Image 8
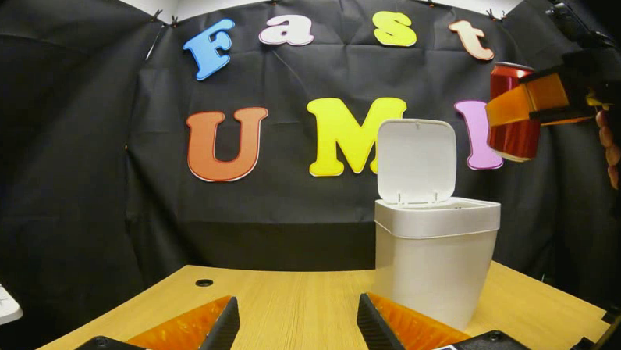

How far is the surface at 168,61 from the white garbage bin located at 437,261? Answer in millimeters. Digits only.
1140
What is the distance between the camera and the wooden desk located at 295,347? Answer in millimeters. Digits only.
311
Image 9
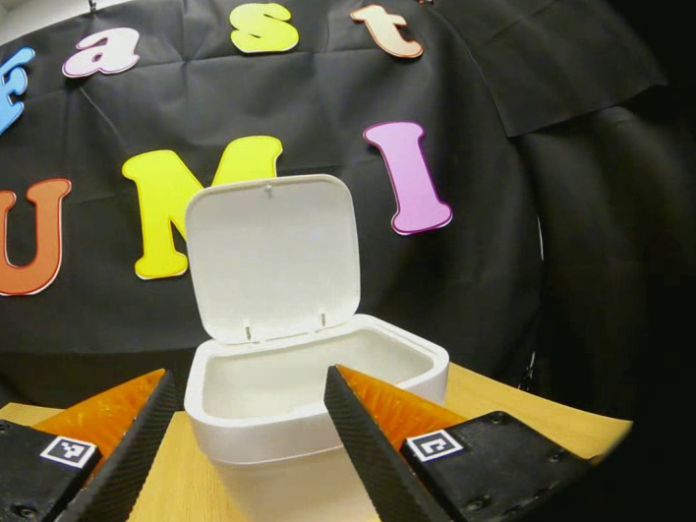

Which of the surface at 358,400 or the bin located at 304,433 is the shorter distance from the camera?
surface at 358,400
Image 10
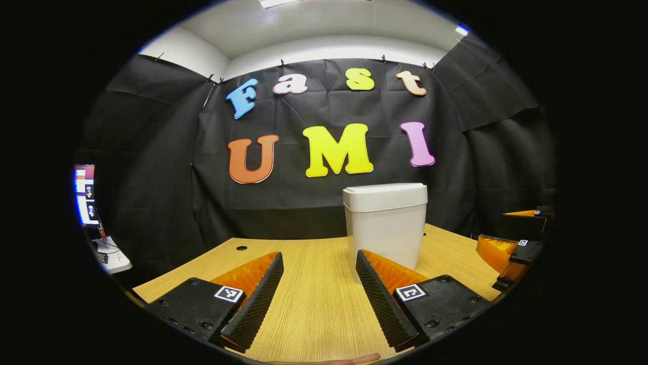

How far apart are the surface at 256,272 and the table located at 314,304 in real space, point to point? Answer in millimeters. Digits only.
259
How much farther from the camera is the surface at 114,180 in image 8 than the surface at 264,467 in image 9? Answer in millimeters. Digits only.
509
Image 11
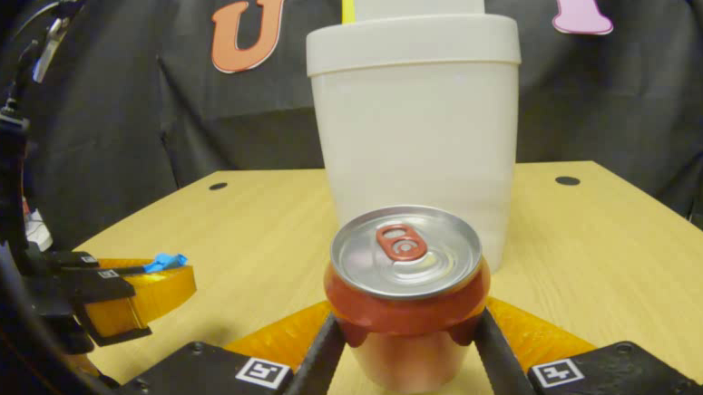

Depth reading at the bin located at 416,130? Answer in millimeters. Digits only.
235
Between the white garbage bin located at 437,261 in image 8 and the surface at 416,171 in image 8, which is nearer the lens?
white garbage bin located at 437,261 in image 8
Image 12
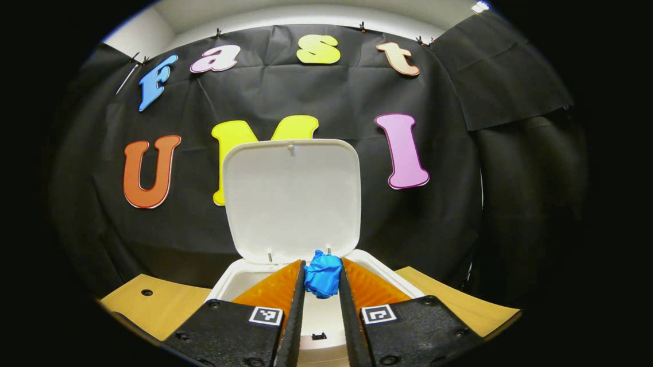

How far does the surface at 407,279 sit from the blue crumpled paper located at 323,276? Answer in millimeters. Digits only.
532
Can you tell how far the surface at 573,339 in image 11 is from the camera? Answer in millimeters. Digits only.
74
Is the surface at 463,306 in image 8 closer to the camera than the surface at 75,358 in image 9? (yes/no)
Yes
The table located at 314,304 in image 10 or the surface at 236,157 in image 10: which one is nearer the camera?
table located at 314,304 in image 10
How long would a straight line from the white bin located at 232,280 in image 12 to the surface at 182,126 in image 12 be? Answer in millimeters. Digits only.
575
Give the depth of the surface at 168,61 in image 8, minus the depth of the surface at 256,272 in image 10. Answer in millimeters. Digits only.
711
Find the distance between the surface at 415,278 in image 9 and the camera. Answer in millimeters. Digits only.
738
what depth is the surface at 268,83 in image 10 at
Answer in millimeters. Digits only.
800
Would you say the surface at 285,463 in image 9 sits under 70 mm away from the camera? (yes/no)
No
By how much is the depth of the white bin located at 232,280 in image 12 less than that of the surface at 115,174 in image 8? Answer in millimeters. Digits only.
504
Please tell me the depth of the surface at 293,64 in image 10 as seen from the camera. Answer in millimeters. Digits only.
818
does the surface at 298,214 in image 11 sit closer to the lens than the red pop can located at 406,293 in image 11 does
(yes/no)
No
